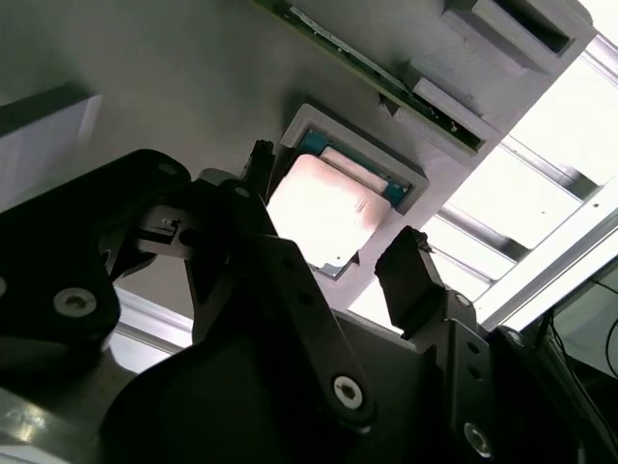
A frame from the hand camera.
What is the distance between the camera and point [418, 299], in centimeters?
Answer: ~12.4 cm
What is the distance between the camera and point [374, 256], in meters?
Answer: ~0.181 m
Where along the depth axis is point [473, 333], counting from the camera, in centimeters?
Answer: ~9.8 cm
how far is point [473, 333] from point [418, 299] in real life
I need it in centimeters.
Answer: ~2.7 cm
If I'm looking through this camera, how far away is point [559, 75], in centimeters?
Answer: ~13.6 cm
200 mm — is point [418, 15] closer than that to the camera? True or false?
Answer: true
